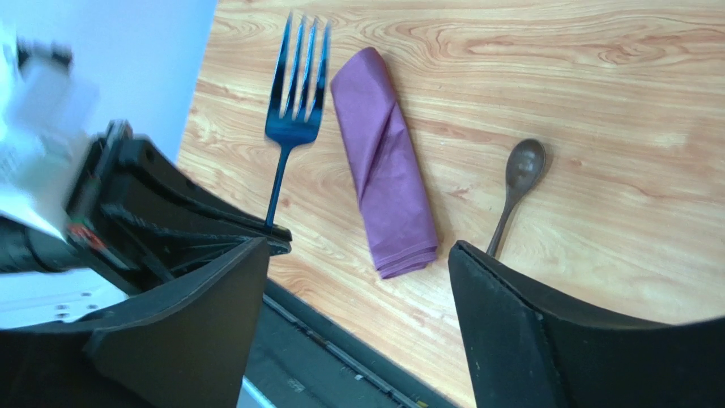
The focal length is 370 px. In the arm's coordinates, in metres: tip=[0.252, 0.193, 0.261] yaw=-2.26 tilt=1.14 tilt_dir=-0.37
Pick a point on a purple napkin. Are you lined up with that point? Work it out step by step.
Purple napkin: at (393, 204)
Spot straight below the gripper: (509, 253)
Error right in the image ≈ -0.117 m
Error up in the image ≈ 0.056 m
Image right, in the arm's axes = (cos(yaw), sin(yaw)) = (cos(-2.26), sin(-2.26)) = (-0.636, -0.772)
Image up, in the arm's axes = (-sin(yaw), cos(yaw)) = (0.772, -0.636)
Move = error right × image right + error up × image up = -0.117 × (-0.636, -0.772) + 0.056 × (0.772, -0.636) = (0.118, 0.055) m
New position = tip + move = (0.252, 0.193) + (0.118, 0.055) = (0.370, 0.248) m
Length of the move = √(0.118² + 0.055²) = 0.130 m
Lined up (within 0.02 m)? 0.130 ≥ 0.02, so no
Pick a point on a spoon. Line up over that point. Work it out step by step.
Spoon: at (527, 157)
Spot straight below the gripper: (509, 253)
Error right in the image ≈ 0.027 m
Error up in the image ≈ 0.086 m
Image right, in the arm's axes = (cos(yaw), sin(yaw)) = (cos(-2.26), sin(-2.26)) = (-0.636, -0.772)
Image up, in the arm's axes = (-sin(yaw), cos(yaw)) = (0.772, -0.636)
Move = error right × image right + error up × image up = 0.027 × (-0.636, -0.772) + 0.086 × (0.772, -0.636) = (0.049, -0.076) m
New position = tip + move = (0.252, 0.193) + (0.049, -0.076) = (0.301, 0.117) m
Length of the move = √(0.049² + (-0.076)²) = 0.090 m
Already lined up (within 0.02 m)? 0.090 ≥ 0.02, so no
